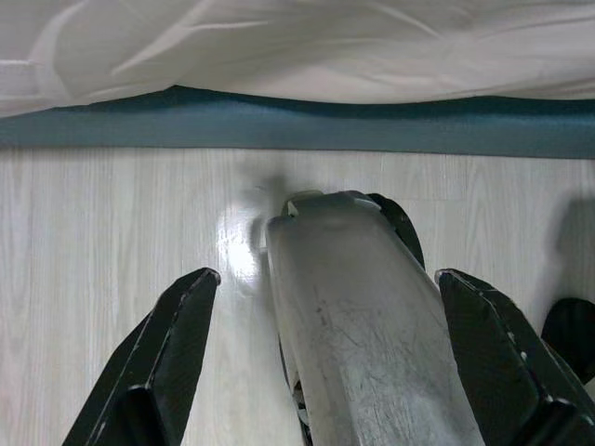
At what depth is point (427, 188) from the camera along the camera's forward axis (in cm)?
56.5

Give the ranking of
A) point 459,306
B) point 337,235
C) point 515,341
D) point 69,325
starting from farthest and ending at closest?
point 69,325
point 337,235
point 459,306
point 515,341

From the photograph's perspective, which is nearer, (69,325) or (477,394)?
(477,394)

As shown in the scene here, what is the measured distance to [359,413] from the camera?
10.8 cm

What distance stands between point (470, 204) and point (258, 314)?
13.90 inches

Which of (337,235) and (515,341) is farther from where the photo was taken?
(337,235)

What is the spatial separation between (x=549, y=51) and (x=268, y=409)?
0.521 metres

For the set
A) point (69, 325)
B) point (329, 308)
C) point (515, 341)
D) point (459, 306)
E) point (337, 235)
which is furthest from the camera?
point (69, 325)

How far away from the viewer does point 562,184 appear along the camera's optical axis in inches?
23.03

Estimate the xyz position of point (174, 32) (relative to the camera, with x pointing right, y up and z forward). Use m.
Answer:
(-0.058, 0.088, 0.175)

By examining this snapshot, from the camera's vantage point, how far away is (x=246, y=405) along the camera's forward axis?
53.3cm

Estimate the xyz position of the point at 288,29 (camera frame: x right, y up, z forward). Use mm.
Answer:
(-5, 90, 176)

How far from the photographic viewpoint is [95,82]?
0.702 ft

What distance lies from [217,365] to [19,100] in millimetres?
416

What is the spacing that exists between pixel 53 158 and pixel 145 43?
43.3 cm

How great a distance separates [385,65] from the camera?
21.1 cm

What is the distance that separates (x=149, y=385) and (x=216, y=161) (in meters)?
0.483

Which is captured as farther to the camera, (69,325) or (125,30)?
(69,325)

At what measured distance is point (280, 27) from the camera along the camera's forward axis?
0.174m

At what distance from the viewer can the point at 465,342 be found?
0.096m

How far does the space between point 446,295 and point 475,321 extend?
0.017 m

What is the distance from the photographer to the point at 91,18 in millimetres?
163

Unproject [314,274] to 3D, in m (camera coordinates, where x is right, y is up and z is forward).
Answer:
(0.006, -0.021, 0.152)
